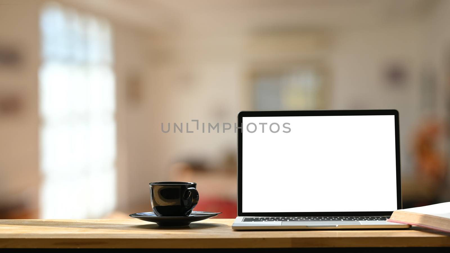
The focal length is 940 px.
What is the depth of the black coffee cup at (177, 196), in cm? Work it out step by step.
Edges: (150, 199), (199, 199)
True size ≈ 8.9 cm
Apparent size = 199 − 150 = 49 px
Distance = focal length × true size / apparent size = 940 × 8.9 / 49 = 170.7 cm
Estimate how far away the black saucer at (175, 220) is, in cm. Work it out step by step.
Edges: (129, 214), (220, 213)
True size ≈ 16.7 cm
Apparent size = √((220 − 129)² + (214 − 213)²) = 91 px
Distance = focal length × true size / apparent size = 940 × 16.7 / 91 = 172.5 cm
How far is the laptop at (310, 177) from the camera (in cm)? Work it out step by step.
Edges: (237, 169), (401, 170)
True size ≈ 30.9 cm
Apparent size = √((401 − 237)² + (170 − 169)²) = 164 px
Distance = focal length × true size / apparent size = 940 × 30.9 / 164 = 177.1 cm
